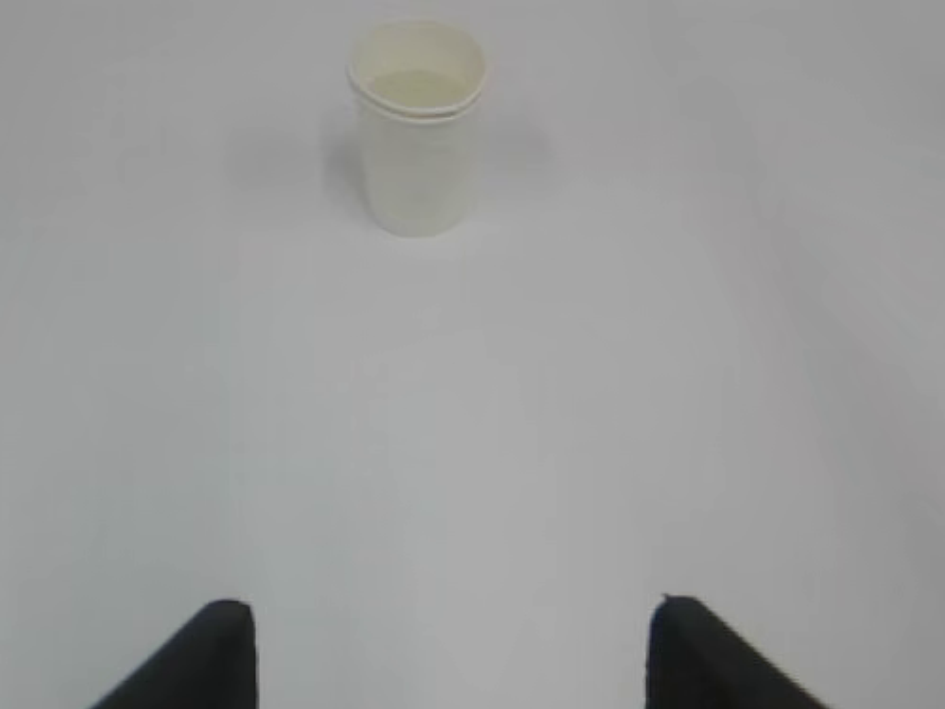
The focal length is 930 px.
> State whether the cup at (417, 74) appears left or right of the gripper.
left
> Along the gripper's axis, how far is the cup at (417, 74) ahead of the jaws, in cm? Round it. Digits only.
42
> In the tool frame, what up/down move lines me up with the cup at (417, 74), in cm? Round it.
7 up
